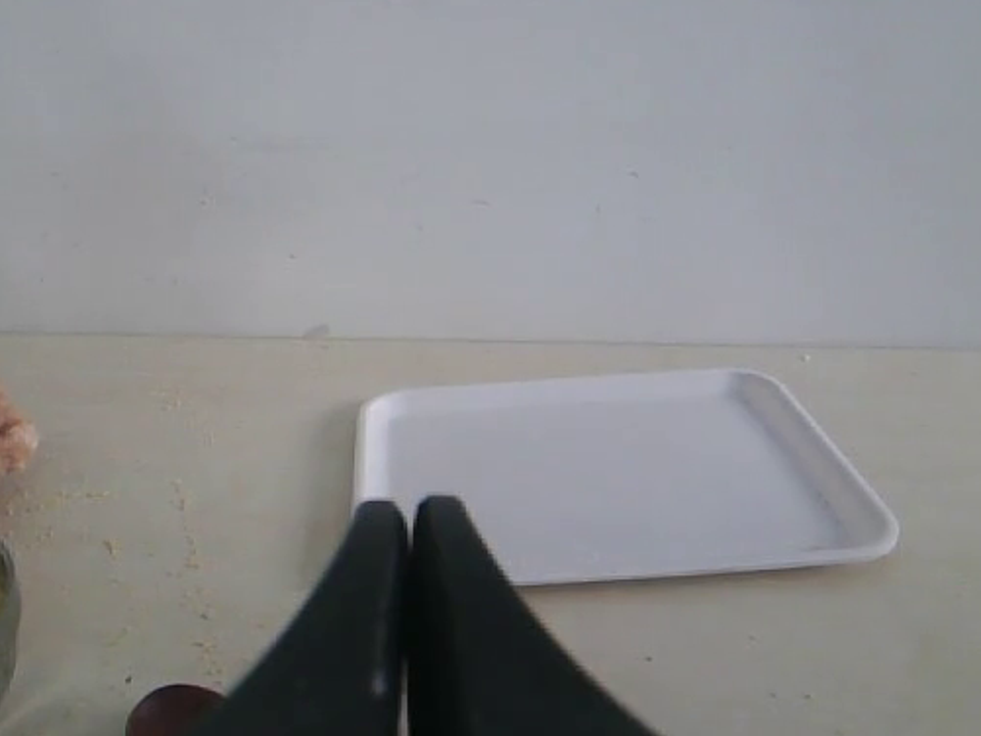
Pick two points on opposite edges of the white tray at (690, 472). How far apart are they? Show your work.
Physical size ≈ 26.4 cm
Opposite edges: (354, 494), (849, 462)
Apparent size = √((849 − 354)² + (494 − 462)²) = 496 px
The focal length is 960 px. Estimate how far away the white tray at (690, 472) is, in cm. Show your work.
Depth = focal length × physical size / apparent size = 960 × 26.4 / 496 = 51.1 cm
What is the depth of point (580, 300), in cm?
68.7
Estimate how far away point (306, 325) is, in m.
0.736
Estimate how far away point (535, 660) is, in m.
0.081
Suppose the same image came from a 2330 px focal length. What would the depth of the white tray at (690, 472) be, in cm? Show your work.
Depth = focal length × physical size / apparent size = 2330 × 26.4 / 496 = 124.0 cm
